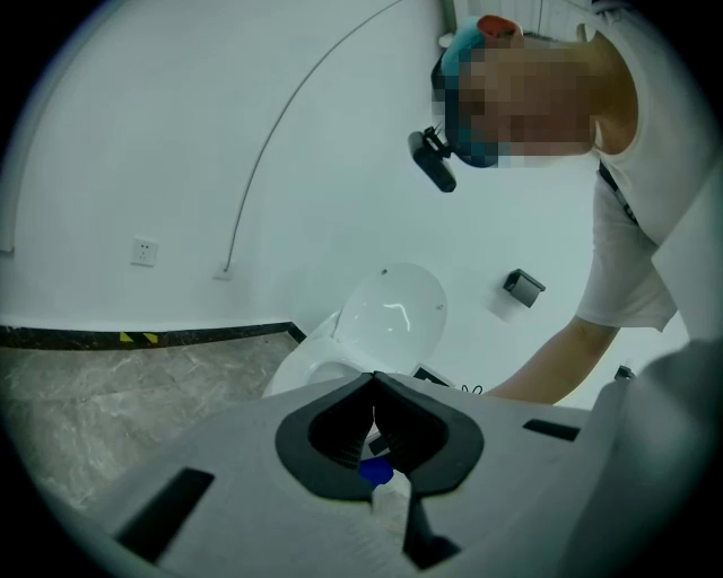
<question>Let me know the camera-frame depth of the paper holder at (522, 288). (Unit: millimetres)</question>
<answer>Approx. 637 mm</answer>
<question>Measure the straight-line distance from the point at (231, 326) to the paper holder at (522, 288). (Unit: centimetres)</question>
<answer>Approx. 148 cm</answer>
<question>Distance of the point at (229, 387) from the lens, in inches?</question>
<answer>Approx. 22 in</answer>
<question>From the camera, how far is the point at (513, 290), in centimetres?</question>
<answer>Approx. 66 cm</answer>
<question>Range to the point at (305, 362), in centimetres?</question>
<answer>Approx. 41 cm</answer>
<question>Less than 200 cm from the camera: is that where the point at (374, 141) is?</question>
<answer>Yes</answer>
